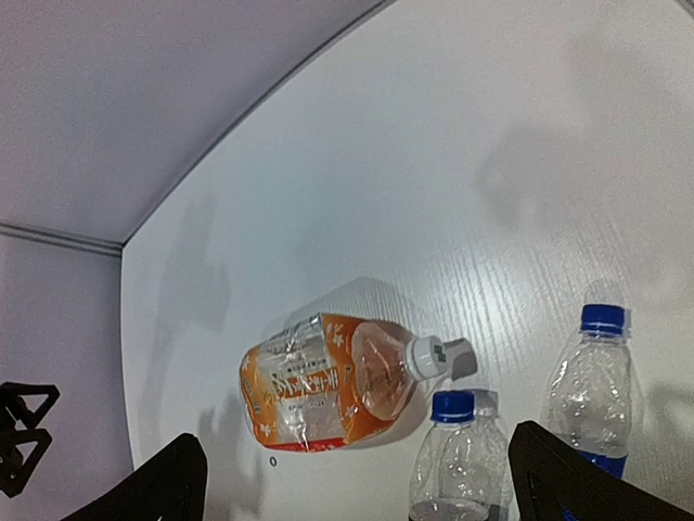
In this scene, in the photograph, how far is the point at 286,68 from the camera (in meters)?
0.549

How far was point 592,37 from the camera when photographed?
0.228 meters

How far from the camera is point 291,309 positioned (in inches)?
16.33

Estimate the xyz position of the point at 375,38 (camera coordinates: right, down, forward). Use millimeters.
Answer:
(45, -270, 397)

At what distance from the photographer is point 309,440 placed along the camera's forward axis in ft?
0.931

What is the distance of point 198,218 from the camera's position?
0.601 m

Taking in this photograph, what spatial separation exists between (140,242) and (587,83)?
0.885 m

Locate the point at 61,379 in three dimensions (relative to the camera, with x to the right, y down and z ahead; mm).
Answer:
(-639, 272, 666)

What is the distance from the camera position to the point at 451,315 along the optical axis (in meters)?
0.289

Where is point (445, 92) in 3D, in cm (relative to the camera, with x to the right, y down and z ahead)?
(10.2, -16.1, 32.3)

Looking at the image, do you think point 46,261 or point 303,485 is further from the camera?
point 46,261

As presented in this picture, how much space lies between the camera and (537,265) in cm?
24.7

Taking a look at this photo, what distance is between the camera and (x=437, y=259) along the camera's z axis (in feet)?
1.002

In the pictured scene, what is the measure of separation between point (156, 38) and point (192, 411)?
1.875 ft

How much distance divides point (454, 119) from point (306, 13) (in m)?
0.318

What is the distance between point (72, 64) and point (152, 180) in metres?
0.314

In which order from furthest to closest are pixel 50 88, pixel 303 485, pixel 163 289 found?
pixel 163 289
pixel 50 88
pixel 303 485

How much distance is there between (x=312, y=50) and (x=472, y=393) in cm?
53.3

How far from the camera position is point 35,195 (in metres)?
0.594

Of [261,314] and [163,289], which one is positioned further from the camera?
[163,289]

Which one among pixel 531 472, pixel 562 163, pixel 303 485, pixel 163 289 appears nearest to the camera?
pixel 531 472

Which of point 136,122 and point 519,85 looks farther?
point 136,122

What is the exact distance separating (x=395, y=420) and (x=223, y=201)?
1.370 feet
